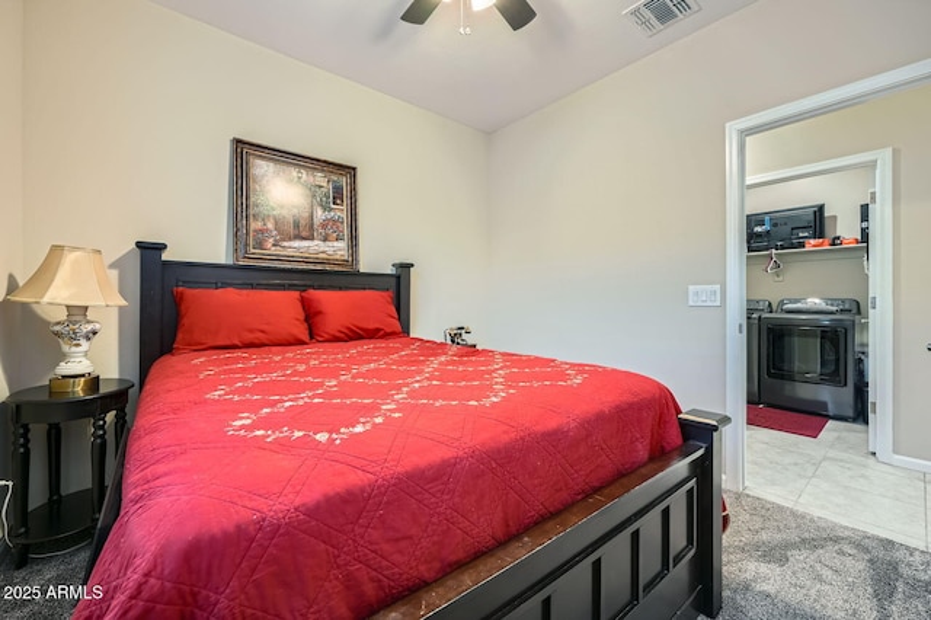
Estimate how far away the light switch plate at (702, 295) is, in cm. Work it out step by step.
Edge pixels: (687, 295), (721, 295)
Real span ≈ 20.1 cm
Span in the image = 721 - 687 = 34 px
Focal length ≈ 410 px
Depth = focal length * real span / span in the image = 410 * 20.1 / 34 = 242.4 cm
